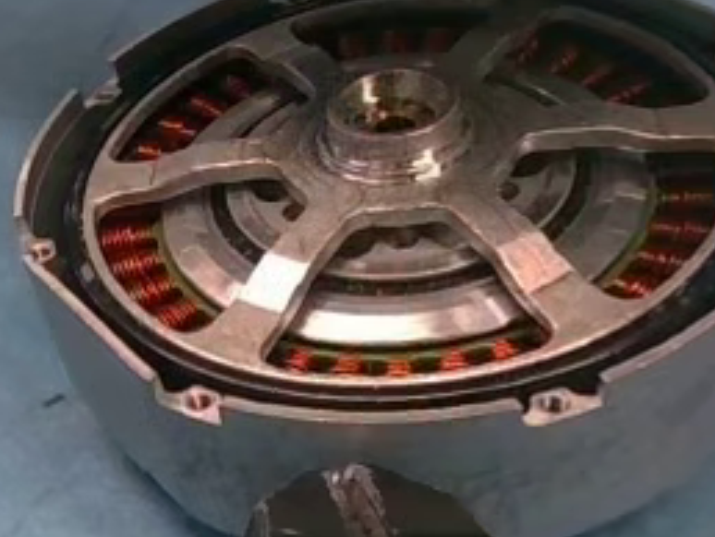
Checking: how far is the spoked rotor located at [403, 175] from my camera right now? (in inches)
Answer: 5.0 inches or so.
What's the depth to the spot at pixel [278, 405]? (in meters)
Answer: Estimated at 0.102 meters.
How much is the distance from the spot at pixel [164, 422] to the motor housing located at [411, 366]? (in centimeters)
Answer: I'd say 2.5 centimeters.
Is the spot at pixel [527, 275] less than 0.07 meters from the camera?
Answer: No
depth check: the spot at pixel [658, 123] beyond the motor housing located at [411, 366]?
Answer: Yes
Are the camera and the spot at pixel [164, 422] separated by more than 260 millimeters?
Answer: No
